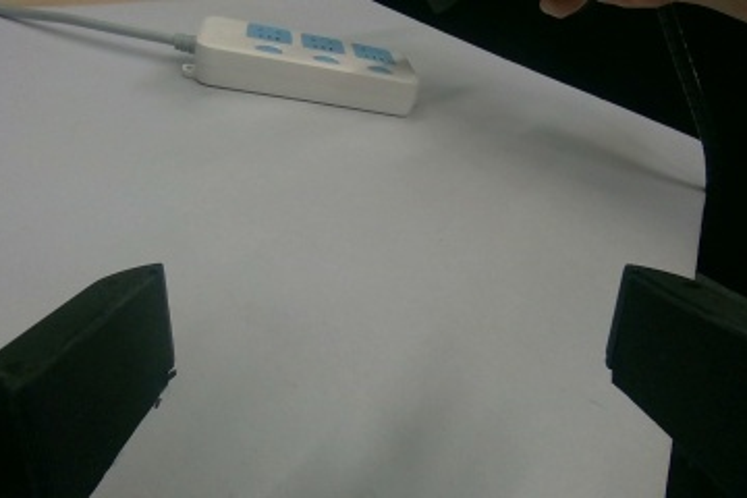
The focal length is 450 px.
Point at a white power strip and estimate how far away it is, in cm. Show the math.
Pixel: (266, 59)
Opposite edges: (195, 47), (418, 85)
Apparent span = √((418 − 195)² + (85 − 47)²) = 226 px
Actual span ≈ 16.2 cm
Depth = focal length × actual span ÷ apparent span = 450 × 16.2 ÷ 226 = 32.3 cm
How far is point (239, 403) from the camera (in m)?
0.156
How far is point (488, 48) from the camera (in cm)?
60.1
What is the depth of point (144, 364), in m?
0.079
